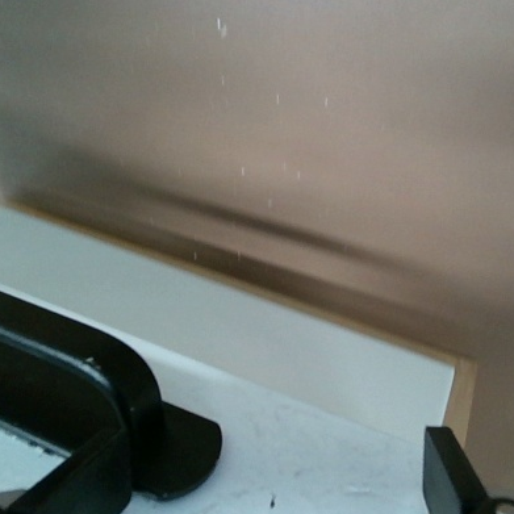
[request] how much do we shift the wrist sideways to center the fingers on the handle near (8, 355)
Roughly is fine.
[reply] 9 cm left
[request] In image space from the wrist cam, does the gripper go up or down toward the handle near (8, 355)?
[reply] Up
